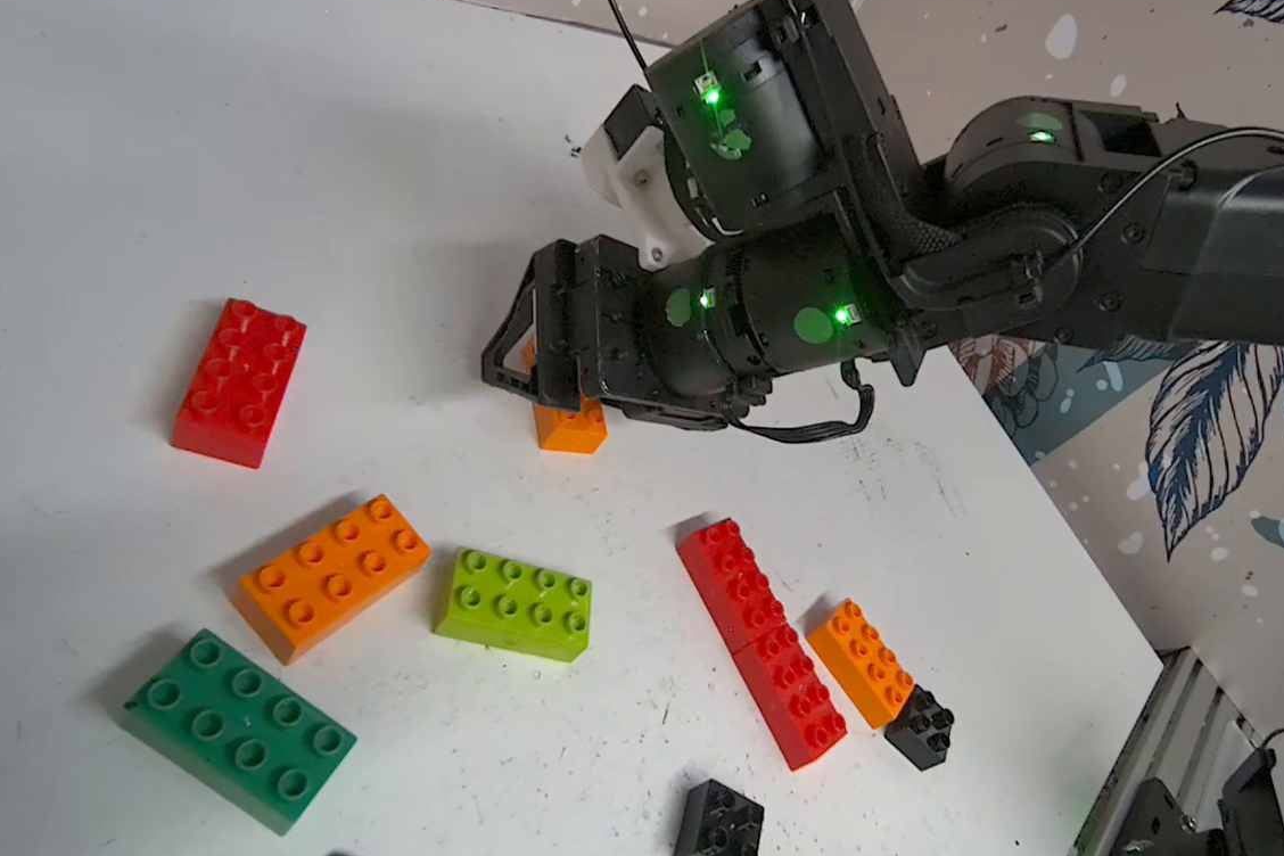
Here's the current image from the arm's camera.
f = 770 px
1. If a divider were set up midway between the black square lego seen at (717, 842) and the orange brick seen at (330, 576), which compartment would the orange brick seen at (330, 576) end up in, from the camera's view: right or left?
left
2. Suppose a tracker confused the two and placed the black square lego seen at (717, 842) at the orange brick seen at (330, 576)'s location. In the image, is its error toward the left or right?
left
3. If the dark green brick seen at (216, 714) were shoved to the right across the picture, would it head toward the edge or the middle?
the middle
4. After rotating the image 180 degrees, is the lime lego brick seen at (512, 605) on the right or left of the dark green brick seen at (216, 714)?
left
